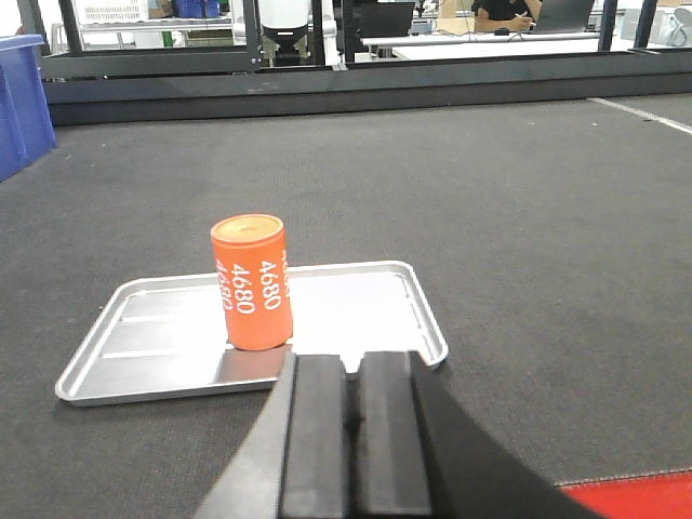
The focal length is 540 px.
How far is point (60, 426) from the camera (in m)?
0.30
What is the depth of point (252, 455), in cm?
8.3
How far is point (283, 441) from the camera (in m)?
0.09
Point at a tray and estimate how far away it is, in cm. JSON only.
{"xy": [163, 346], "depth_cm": 36.5}
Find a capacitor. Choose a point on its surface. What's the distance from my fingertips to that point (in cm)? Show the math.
Where the fingertips would meet: at (347, 374), depth ≈ 12.0 cm
Capacitor: at (251, 282), depth ≈ 33.8 cm
Forward = object depth − fingertip depth = 33.8 − 12.0 = 21.8 cm
Right of the fingertips ≈ -6.0 cm
Down from the fingertips ≈ -0.3 cm
Total distance = √(forward² + right² + down²) = √(21.8² + (-6.0)² + (-0.3)²) = 22.6 cm
